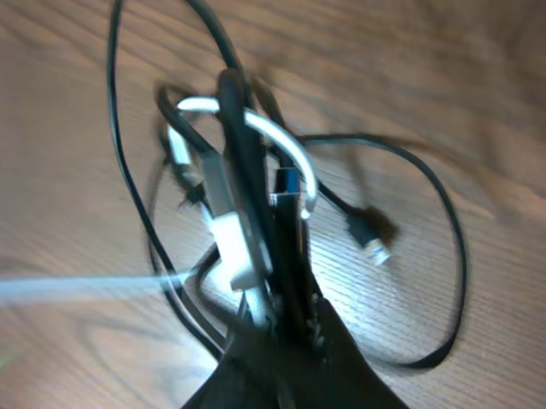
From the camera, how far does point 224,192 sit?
0.269 ft

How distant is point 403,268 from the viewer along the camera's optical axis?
22.9 cm

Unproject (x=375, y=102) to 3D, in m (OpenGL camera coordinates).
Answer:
(0.062, 0.061, -0.219)

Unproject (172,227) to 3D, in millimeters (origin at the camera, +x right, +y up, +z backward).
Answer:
(-76, -18, -283)

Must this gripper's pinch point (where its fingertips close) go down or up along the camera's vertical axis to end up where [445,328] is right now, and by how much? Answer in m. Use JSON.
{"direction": "down", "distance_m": 0.043}

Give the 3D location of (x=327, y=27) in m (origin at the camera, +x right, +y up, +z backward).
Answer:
(0.033, 0.107, -0.221)

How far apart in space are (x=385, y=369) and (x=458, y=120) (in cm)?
16.6

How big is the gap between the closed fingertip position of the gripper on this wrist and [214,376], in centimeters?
3.6

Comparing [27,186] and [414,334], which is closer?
[414,334]

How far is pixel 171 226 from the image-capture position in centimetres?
28.4

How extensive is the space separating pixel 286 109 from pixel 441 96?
0.306ft

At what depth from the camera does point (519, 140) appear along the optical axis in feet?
0.645

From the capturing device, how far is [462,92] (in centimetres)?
20.2

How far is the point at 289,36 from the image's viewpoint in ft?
0.755

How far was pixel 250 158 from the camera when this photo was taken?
0.084 metres

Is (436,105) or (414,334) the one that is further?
(414,334)

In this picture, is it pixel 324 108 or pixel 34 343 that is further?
pixel 34 343

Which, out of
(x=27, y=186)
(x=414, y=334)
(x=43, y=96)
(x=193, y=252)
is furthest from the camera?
(x=27, y=186)

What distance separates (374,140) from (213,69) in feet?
0.389

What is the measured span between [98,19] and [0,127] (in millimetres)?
140

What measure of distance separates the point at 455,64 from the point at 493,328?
157 millimetres

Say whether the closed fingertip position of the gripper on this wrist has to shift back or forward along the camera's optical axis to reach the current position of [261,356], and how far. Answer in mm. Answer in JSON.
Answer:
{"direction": "back", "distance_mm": 28}

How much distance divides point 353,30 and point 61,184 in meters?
0.260

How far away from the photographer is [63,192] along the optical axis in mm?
315

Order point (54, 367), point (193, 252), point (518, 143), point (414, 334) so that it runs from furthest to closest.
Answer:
point (54, 367), point (193, 252), point (414, 334), point (518, 143)

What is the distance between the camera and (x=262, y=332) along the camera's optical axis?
77 millimetres

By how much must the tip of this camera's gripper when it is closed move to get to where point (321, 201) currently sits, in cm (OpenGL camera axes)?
(2.9, 3.6, -14.5)
